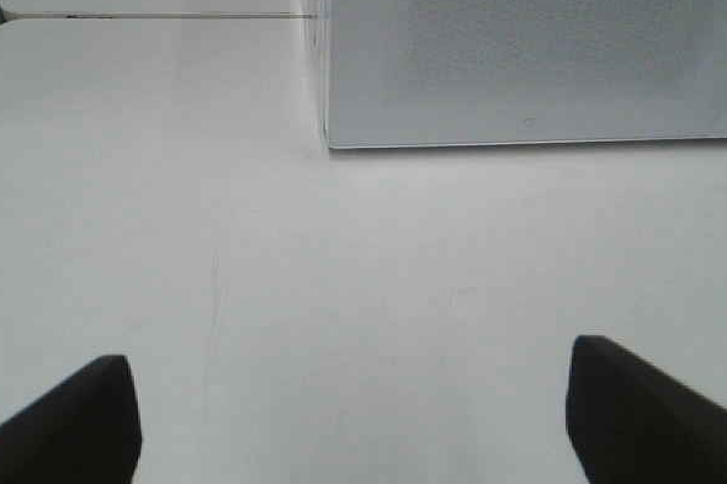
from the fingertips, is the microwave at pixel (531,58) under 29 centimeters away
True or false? False
